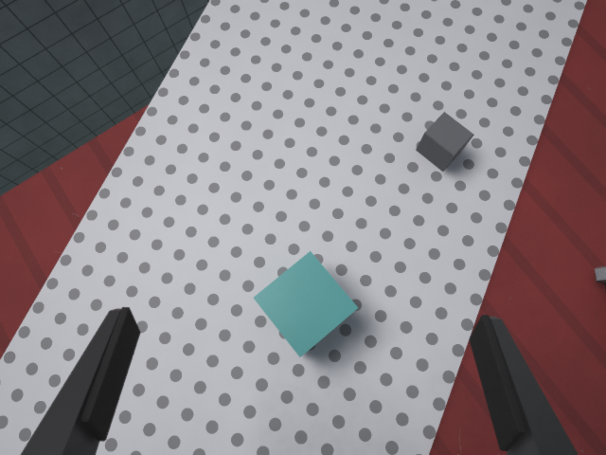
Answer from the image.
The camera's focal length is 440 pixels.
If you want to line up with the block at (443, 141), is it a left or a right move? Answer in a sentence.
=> That's right.
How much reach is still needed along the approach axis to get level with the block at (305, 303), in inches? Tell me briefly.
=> Roughly 2.2 inches ahead of the tips.
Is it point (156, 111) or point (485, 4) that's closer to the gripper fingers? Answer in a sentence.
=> Go with point (156, 111).
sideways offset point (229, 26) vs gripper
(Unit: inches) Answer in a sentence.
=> I'd say 2.2 inches left.
